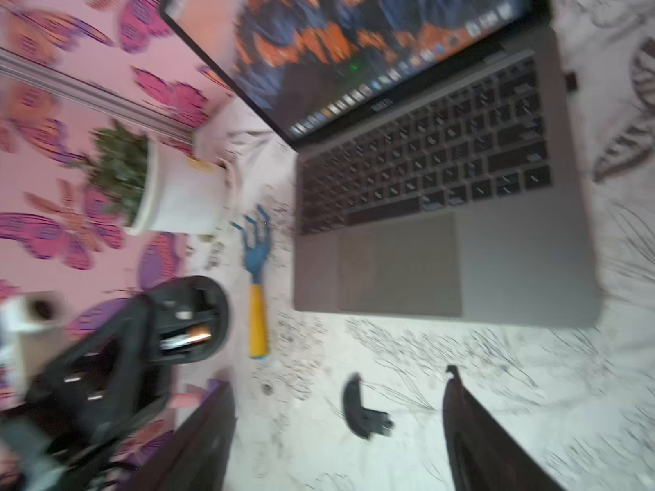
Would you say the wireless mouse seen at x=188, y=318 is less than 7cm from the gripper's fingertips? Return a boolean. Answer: false
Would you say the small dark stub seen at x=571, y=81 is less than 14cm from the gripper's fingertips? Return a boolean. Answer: false
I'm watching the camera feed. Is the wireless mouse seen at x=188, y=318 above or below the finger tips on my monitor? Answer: above
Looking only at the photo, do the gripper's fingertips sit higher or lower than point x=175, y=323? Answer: lower
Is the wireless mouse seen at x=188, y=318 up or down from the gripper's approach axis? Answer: down
